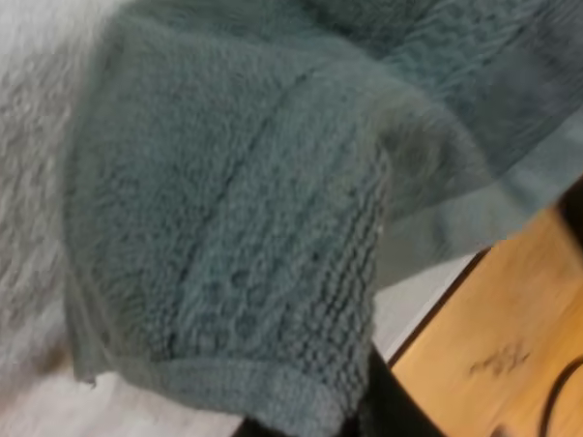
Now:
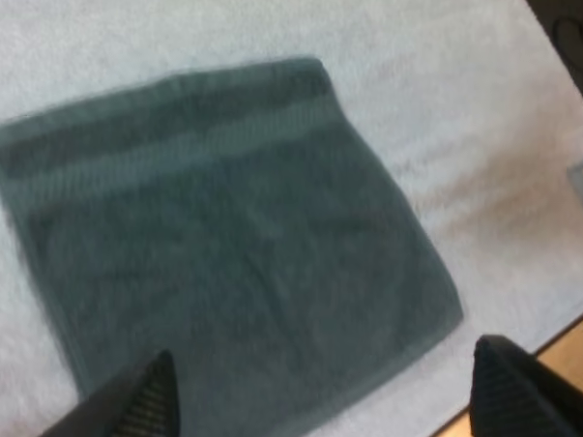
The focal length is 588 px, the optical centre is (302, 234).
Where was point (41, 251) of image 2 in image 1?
out of view
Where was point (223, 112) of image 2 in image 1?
out of view
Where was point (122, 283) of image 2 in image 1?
out of view
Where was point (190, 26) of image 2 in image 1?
out of view
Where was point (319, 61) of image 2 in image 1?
out of view
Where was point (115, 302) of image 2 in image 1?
out of view
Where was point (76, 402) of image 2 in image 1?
out of view
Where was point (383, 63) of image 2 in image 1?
out of view
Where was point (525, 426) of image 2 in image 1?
on the gripper
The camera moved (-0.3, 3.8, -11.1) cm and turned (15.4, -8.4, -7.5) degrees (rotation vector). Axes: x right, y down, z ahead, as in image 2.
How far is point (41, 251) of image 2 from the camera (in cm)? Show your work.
In image 1: out of view, so can't triangulate
Estimated depth ≈ 37.2 cm
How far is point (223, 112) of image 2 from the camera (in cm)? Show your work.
In image 1: out of view, so can't triangulate
Estimated depth ≈ 45.8 cm
